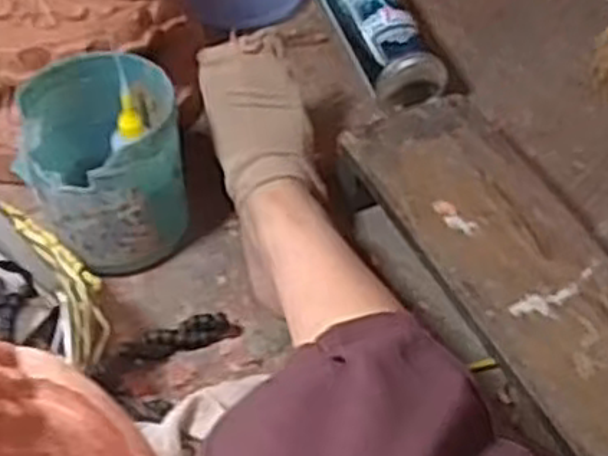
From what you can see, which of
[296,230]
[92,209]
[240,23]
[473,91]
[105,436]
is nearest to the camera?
[105,436]

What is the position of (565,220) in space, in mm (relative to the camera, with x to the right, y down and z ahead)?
(178, -5, 640)

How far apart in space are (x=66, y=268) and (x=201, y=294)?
0.370 ft

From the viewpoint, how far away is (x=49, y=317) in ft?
2.004

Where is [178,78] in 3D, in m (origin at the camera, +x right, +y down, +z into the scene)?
(-0.103, -0.123, 0.779)

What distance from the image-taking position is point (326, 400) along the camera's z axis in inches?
15.69

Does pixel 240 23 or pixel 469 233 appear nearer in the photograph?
pixel 469 233

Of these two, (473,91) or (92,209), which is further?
(473,91)

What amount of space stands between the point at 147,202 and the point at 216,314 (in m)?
0.091

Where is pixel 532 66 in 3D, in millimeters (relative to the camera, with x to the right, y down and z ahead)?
(203, -143, 836)

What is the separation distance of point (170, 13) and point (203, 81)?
0.066m

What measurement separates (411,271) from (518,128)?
0.188m

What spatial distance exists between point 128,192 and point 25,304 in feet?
0.326

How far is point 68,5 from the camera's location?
69.3 centimetres

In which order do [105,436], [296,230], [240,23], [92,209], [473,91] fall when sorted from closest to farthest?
[105,436] → [296,230] → [92,209] → [473,91] → [240,23]

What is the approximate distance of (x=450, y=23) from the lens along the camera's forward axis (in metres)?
0.875

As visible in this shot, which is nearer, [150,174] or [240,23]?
[150,174]

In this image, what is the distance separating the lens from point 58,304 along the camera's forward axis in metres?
0.615

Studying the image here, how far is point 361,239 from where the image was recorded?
71.1cm

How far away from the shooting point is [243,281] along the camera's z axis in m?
0.685

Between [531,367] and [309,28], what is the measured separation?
0.427 meters

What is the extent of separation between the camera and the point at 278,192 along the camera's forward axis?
0.630 m

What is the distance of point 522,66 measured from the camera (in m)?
0.838
